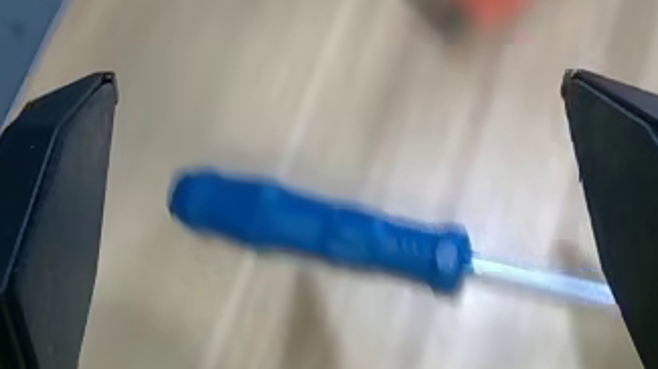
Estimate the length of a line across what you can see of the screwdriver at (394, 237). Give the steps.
Real span ≈ 1.6 cm
Edges: (386, 272), (400, 217)
Apparent span = √((400 − 386)² + (272 − 217)²) = 57 px
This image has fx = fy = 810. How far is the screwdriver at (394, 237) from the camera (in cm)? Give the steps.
Depth = focal length × real span / apparent span = 810 × 1.6 / 57 = 22.7 cm
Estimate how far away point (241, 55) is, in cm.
25.9
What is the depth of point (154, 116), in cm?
25.9
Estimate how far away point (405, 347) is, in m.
0.217
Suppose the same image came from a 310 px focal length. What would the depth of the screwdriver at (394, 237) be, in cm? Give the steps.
Depth = focal length × real span / apparent span = 310 × 1.6 / 57 = 8.7 cm
